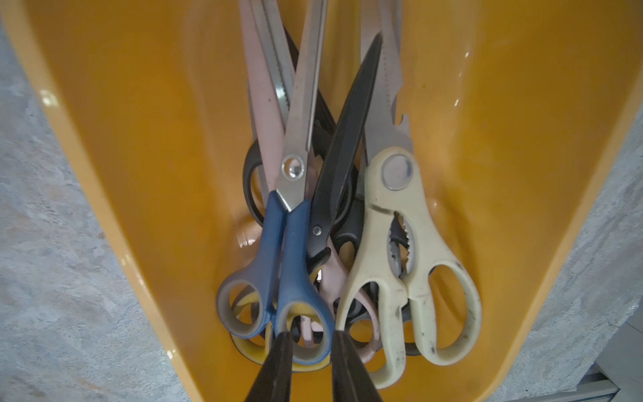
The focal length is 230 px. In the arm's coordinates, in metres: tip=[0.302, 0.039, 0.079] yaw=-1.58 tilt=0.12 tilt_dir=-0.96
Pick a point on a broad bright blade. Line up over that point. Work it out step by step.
Broad bright blade: at (385, 134)
Spot straight below the gripper: (312, 310)
Offset right in the image ~ 0.037 m
Offset up in the image ~ 0.072 m
Image right, in the arm's axes = (cos(yaw), sin(yaw)) = (cos(-1.58), sin(-1.58)) = (-0.009, -1.000)
Image up, in the arm's axes = (-sin(yaw), cos(yaw)) = (1.000, -0.009)
Move = offset right * image right + offset up * image up = 0.037 * (-0.009, -1.000) + 0.072 * (1.000, -0.009) = (0.072, -0.038) m
Target = tip + move = (0.302, 0.039) + (0.072, -0.038) = (0.374, 0.001) m
Distance to move = sqrt(0.072**2 + (-0.038)**2) = 0.081 m
Lined up already (within 0.02 m)? 0.081 >= 0.02, so no
